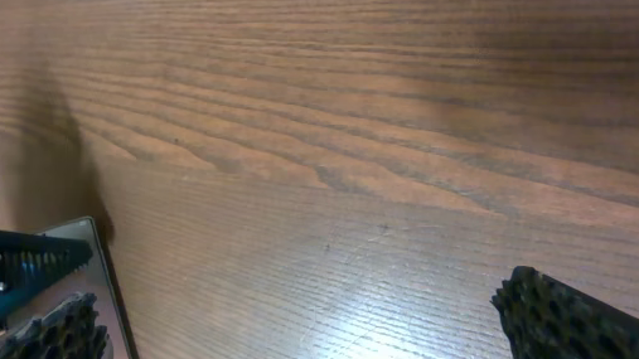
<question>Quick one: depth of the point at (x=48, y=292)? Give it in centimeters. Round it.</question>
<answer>30 cm</answer>
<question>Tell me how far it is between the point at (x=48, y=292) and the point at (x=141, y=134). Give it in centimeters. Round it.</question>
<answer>14 cm</answer>
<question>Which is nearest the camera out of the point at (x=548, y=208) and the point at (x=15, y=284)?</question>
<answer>The point at (x=548, y=208)</answer>
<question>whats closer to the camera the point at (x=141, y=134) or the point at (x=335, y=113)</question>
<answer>The point at (x=335, y=113)</answer>
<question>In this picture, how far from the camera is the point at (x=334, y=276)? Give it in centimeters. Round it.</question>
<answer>25 cm</answer>
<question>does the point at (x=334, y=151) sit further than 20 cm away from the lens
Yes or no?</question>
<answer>Yes</answer>
